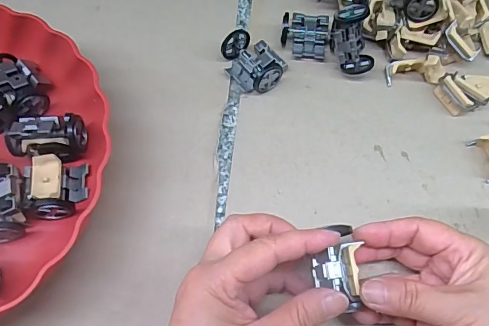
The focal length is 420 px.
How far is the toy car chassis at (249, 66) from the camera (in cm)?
34.6
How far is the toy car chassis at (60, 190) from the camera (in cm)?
29.3
